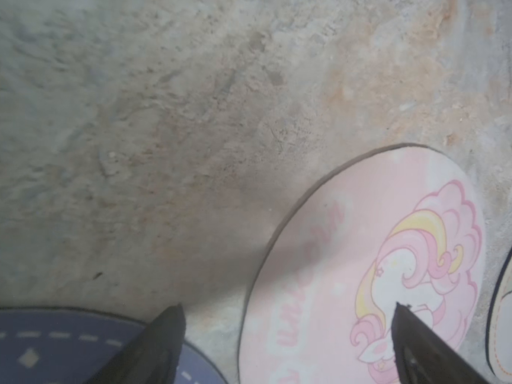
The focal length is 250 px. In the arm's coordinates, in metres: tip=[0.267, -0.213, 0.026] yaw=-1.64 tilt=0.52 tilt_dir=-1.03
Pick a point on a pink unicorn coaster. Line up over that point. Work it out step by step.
Pink unicorn coaster: at (381, 242)
Going straight down, the gripper lands at: (277, 284)
Error right in the picture ~ 0.059 m
Error up in the picture ~ 0.007 m
Picture right, in the arm's axes = (cos(yaw), sin(yaw)) = (cos(-1.64), sin(-1.64)) = (-0.069, -0.998)
Picture up, in the arm's axes = (-sin(yaw), cos(yaw)) = (0.998, -0.069)
Move = error right * picture right + error up * picture up = 0.059 * (-0.069, -0.998) + 0.007 * (0.998, -0.069) = (0.003, -0.059) m
New position = tip + move = (0.267, -0.213) + (0.003, -0.059) = (0.270, -0.272) m
Length of the move = sqrt(0.003**2 + (-0.059)**2) = 0.059 m
Lined up to begin with (within 0.02 m)? 0.059 >= 0.02, so no
